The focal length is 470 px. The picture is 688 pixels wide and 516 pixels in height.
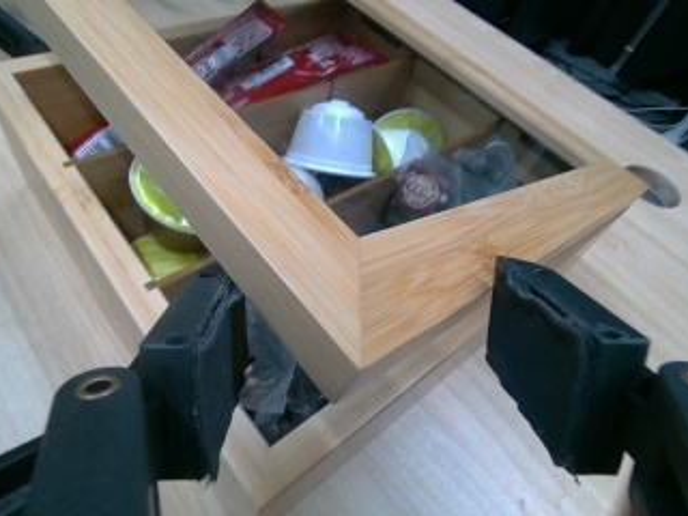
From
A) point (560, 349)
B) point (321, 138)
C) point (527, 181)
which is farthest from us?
point (527, 181)

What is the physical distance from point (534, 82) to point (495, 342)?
1.425 feet

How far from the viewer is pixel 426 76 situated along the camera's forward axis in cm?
28.8

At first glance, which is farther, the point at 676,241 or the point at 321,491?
the point at 676,241

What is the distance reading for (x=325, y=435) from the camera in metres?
0.14

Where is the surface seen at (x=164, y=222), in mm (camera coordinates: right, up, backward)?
(-71, 14, -181)

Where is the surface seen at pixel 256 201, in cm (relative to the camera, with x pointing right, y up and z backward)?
(-1.9, 1.2, -10.2)

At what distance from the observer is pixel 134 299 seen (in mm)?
152

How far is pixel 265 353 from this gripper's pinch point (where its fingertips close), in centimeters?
6.4

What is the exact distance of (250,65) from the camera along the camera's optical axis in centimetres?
26.9

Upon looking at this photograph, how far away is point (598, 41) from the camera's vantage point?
197.5cm

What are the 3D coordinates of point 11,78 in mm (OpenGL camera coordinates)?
(-150, 81, -204)

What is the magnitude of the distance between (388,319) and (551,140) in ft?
0.67

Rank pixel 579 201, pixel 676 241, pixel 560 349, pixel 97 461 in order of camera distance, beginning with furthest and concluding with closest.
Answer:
pixel 676 241
pixel 579 201
pixel 560 349
pixel 97 461

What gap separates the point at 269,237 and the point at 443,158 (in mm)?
154

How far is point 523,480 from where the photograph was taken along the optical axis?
220mm

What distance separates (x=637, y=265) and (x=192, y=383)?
34.5 centimetres

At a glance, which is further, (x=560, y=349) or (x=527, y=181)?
(x=527, y=181)

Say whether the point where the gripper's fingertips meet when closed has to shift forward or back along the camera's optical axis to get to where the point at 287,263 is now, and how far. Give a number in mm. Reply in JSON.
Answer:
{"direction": "back", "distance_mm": 21}

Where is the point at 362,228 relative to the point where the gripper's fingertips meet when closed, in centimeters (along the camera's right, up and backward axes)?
(0.3, 2.0, -10.6)

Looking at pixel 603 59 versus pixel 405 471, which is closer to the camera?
pixel 405 471

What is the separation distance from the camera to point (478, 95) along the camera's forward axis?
27.2 cm

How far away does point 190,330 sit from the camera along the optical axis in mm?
71

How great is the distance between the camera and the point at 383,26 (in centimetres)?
30.2

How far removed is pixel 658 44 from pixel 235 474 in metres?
2.25

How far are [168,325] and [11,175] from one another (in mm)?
259

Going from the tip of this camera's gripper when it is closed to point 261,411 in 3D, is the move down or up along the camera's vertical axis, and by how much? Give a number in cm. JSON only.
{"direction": "down", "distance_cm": 4.3}
